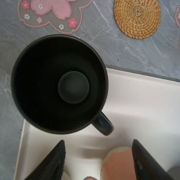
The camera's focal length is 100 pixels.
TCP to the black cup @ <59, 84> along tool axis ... 10.2 cm
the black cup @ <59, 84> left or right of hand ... left
